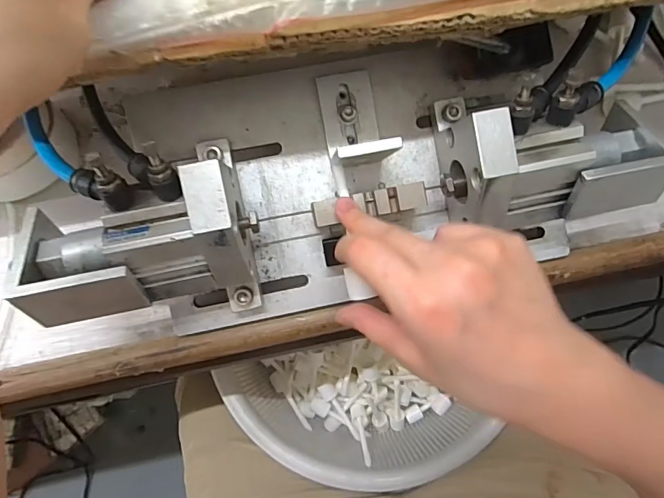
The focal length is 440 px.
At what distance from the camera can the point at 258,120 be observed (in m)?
0.286

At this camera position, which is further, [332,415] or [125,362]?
[332,415]

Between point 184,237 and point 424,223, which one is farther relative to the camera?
point 424,223

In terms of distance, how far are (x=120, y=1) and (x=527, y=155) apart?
8.50 inches

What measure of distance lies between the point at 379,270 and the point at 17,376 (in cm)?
26.1

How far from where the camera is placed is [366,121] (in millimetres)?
287

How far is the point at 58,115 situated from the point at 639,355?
3.886 feet

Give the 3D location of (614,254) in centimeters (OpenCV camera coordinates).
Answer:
(20.7, 0.4, 31.8)

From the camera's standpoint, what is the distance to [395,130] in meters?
0.293

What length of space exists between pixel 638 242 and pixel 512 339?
0.688 feet

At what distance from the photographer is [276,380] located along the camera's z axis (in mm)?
552

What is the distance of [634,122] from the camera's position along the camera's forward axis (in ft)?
0.871

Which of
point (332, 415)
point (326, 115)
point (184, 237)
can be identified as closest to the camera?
point (184, 237)

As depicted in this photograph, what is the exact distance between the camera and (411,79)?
0.954 ft

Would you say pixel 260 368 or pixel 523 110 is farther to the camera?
pixel 260 368

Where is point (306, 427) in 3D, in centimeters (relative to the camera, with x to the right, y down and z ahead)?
(-3.0, 20.9, 51.9)

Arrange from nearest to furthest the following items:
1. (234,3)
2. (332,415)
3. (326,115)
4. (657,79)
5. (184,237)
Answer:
1. (234,3)
2. (184,237)
3. (326,115)
4. (657,79)
5. (332,415)

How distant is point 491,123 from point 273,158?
13.8 centimetres

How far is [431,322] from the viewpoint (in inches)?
7.22

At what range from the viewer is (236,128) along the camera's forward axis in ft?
0.938

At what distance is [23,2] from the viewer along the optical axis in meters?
0.130

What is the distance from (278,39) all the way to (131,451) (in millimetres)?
1016

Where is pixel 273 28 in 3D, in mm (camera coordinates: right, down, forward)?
(-26, -99, 193)
